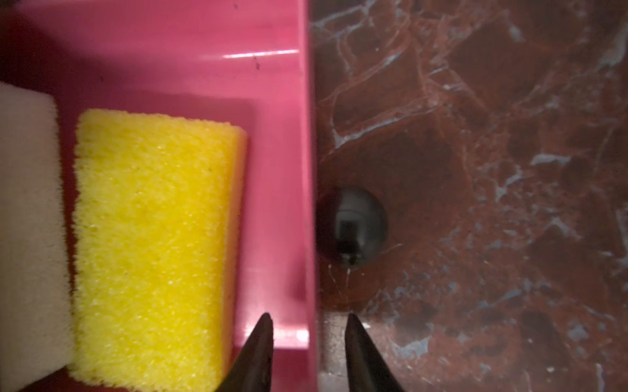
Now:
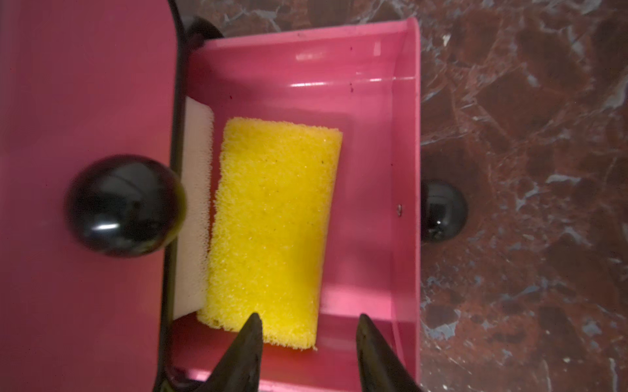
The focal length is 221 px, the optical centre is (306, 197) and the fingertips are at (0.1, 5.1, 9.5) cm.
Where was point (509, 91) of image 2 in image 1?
[487, 49]
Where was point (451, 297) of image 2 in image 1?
[423, 309]
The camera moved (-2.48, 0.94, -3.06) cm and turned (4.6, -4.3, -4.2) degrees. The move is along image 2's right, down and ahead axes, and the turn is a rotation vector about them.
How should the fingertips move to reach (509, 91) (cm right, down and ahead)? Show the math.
Match in image 1: (487, 49)
Lens distortion: small
With the camera's turn undone = (487, 49) rotated by (-4.6, 4.3, 4.2) degrees = (517, 79)
Shift in y = 79 - 91 = -12 px
Pixels from centre = 79 - 197 = -118 px
Depth = (focal length × move down - pixels from centre × move ahead) / shift = (221 × 0.94 - (-118) × (-3.06)) / (-12) = (207.74 - 361.08) / (-12) = -153.34 / (-12) = 12.8 cm
Right of the camera ≈ 11.8 cm
Down from the camera ≈ -5.8 cm
From the fingertips = (right, down, depth) - fingertips = (11.8, -5.8, 12.8) - (0.1, 5.1, 9.5) = (11.7, -10.9, 3.3) cm
Between the fingers? no
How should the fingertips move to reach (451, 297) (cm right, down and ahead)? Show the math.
Match in image 1: (423, 309)
Lens distortion: small
With the camera's turn undone = (423, 309) rotated by (-4.6, 4.3, 4.2) degrees = (441, 348)
Shift in y = 348 - 297 = 51 px
Pixels from centre = 348 - 197 = 151 px
Depth = (focal length × move down - pixels from centre × move ahead) / shift = (221 × 0.94 - 151 × (-3.06)) / 51 = (207.74 - (-462.06)) / 51 = 669.8 / 51 = 13.1 cm
Right of the camera ≈ 8.6 cm
Down from the camera ≈ 5.5 cm
From the fingertips = (right, down, depth) - fingertips = (8.6, 5.5, 13.1) - (0.1, 5.1, 9.5) = (8.5, 0.4, 3.6) cm
Between the fingers? no
